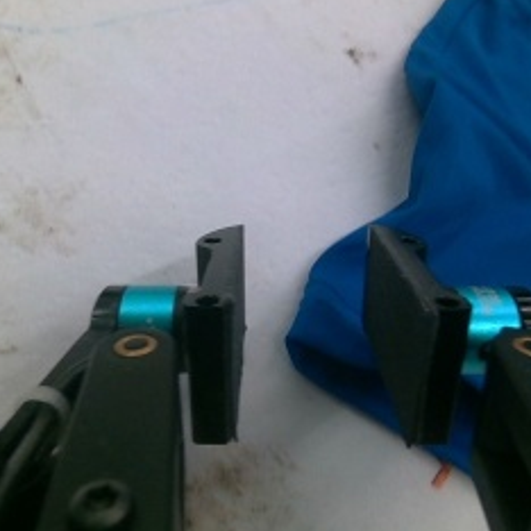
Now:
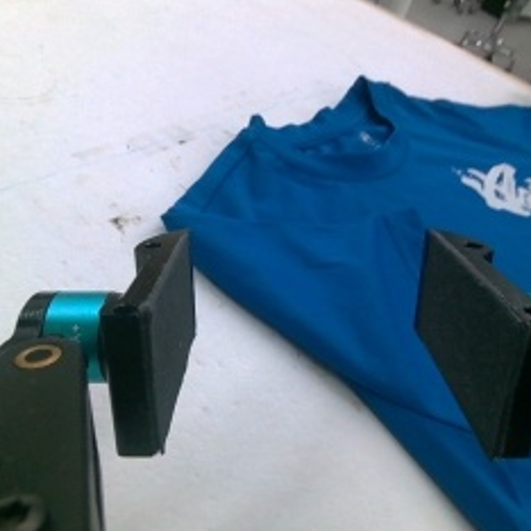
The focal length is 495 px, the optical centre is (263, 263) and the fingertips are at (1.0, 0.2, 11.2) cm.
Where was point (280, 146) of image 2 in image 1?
out of view
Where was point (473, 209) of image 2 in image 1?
out of view
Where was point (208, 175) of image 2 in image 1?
[444, 14]
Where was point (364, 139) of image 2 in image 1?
out of view
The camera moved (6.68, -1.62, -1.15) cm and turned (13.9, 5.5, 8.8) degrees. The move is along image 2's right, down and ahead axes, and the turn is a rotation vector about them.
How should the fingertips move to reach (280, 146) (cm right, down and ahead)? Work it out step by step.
Same point in image 1: out of view, so can't triangulate
Depth by eye ≈ 26.6 cm
Right of the camera = (x - centre x) · depth / focal length = (280 - 263) · 26.6 / 495 = 0.9 cm
Down from the camera = (y - centre y) · depth / focal length = (146 - 263) · 26.6 / 495 = -6.3 cm
Offset = (right, down, depth) - fingertips = (0.9, -6.3, 26.6) - (1.0, 0.2, 11.2) = (-0.1, -6.5, 15.4) cm
Between the fingers? no
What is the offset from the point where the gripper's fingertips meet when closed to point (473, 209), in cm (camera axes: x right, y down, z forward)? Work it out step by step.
Same point in image 1: out of view, so can't triangulate
Depth by eye ≈ 29.4 cm
Right of the camera = (x - centre x) · depth / focal length = (473 - 263) · 29.4 / 495 = 12.5 cm
Down from the camera = (y - centre y) · depth / focal length = (209 - 263) · 29.4 / 495 = -3.2 cm
Offset = (right, down, depth) - fingertips = (12.5, -3.2, 29.4) - (1.0, 0.2, 11.2) = (11.5, -3.4, 18.2) cm
Between the fingers? no
